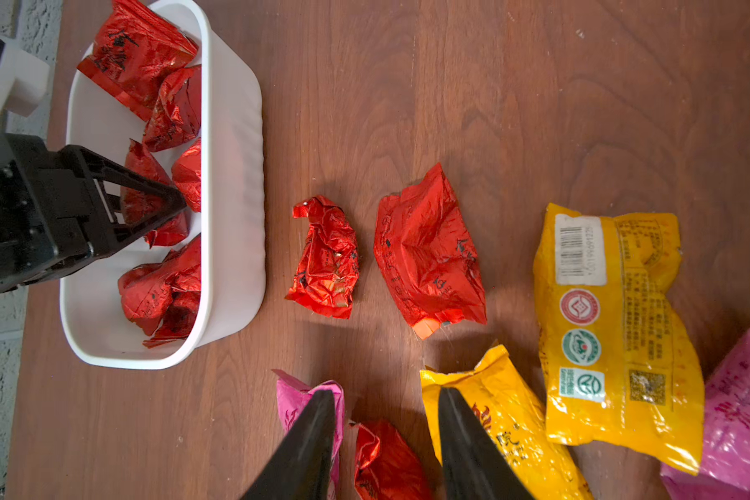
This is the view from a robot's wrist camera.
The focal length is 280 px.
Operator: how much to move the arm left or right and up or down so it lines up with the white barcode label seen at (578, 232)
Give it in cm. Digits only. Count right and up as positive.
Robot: (9.2, 3.2)
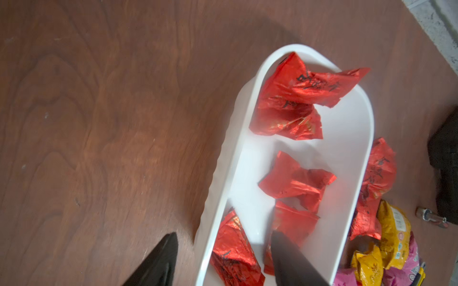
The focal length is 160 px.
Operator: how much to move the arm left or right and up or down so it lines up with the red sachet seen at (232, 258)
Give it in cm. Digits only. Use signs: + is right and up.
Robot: (0.7, -10.2)
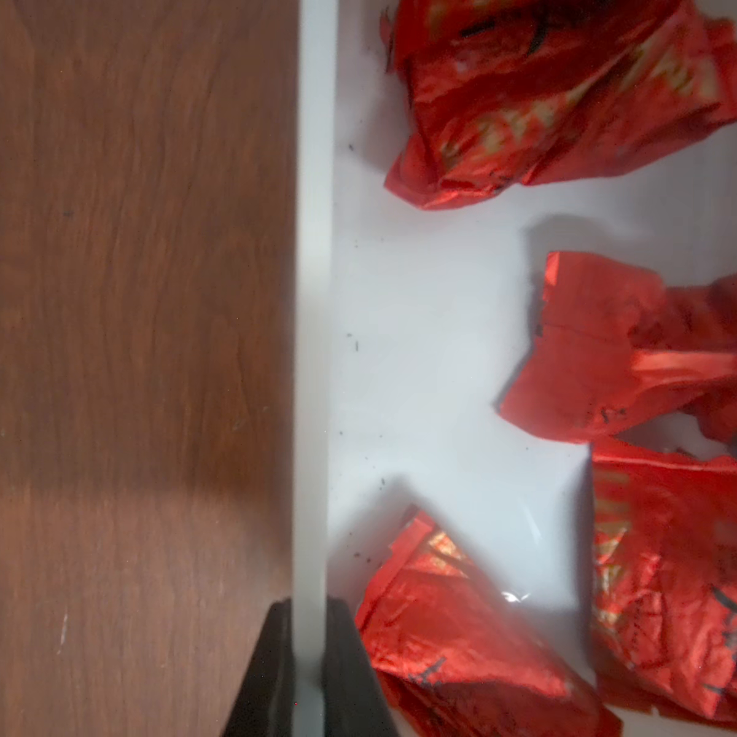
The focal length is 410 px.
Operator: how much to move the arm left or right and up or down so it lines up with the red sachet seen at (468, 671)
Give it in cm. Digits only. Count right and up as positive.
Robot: (4.9, -5.0)
